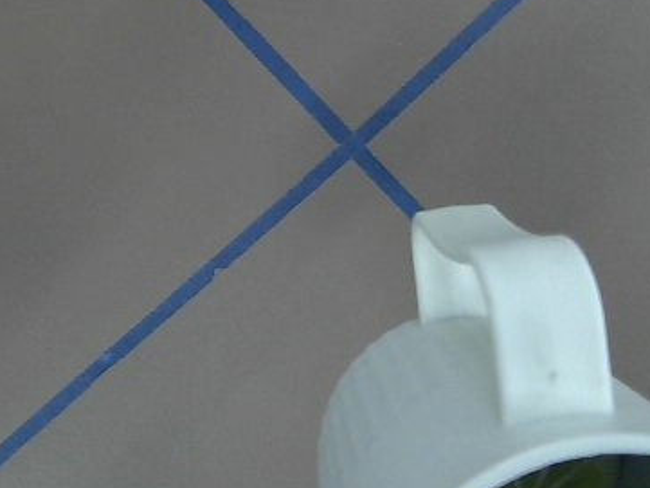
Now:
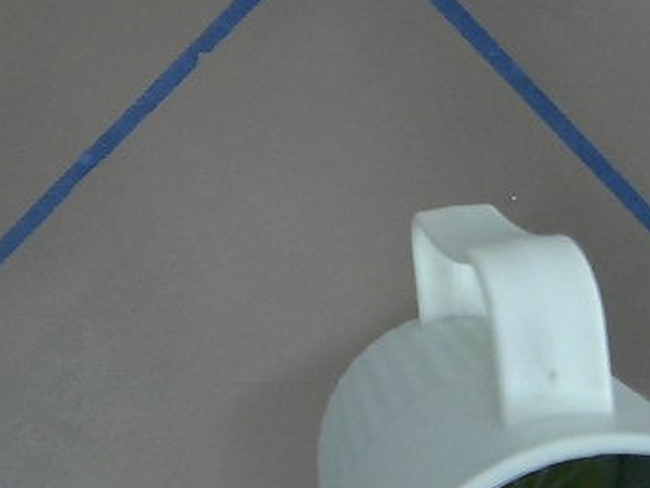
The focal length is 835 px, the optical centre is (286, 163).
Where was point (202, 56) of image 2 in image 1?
[218, 271]
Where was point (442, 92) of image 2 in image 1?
hidden
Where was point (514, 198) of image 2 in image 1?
hidden
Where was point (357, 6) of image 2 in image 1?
[359, 234]
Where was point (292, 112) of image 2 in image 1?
[297, 323]
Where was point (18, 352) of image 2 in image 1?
out of view
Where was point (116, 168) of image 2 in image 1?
[133, 366]
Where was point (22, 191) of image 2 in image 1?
[45, 384]
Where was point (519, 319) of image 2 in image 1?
moved
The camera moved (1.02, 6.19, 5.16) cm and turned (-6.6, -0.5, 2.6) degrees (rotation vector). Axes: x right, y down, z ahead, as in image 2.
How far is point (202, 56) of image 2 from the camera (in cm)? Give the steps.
Match in image 1: (218, 271)
Lens distortion: small
With the camera's turn undone = (218, 271) rotated by (6.6, 0.5, -2.6) degrees = (229, 177)
Shift in y = 177 - 56 = 121 px
Pixels from centre = 177 - 163 = 14 px
Depth = (focal length * move down - pixels from centre * move ahead) / shift = (835 * 6.19 - 14 * 5.16) / 121 = (5168.65 - 72.24) / 121 = 5096.41 / 121 = 42.1 cm
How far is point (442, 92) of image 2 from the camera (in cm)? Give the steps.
Match in image 1: hidden, so can't triangulate
Depth by eye ~ 43.2 cm
